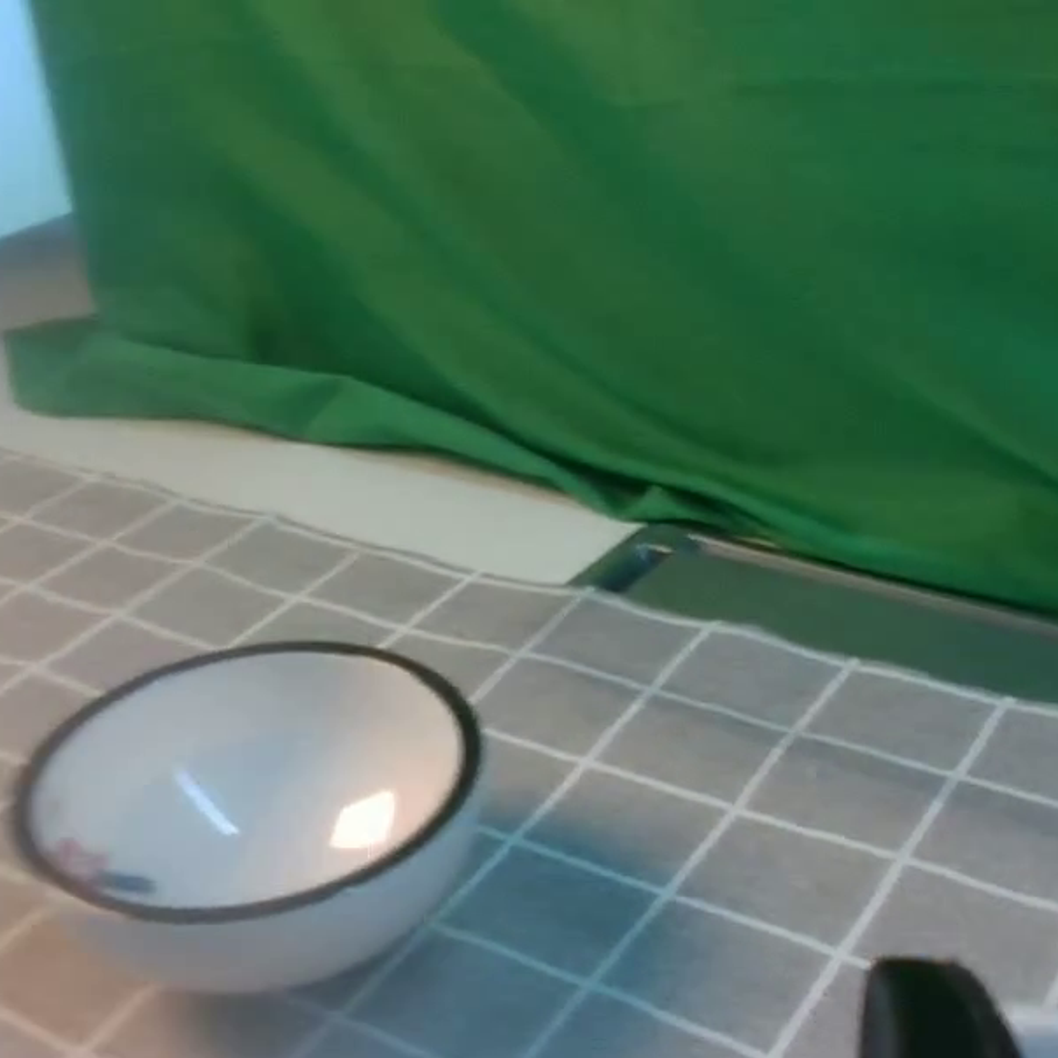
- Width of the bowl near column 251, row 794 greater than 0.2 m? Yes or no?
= No
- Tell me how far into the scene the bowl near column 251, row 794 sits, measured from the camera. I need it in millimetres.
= 414
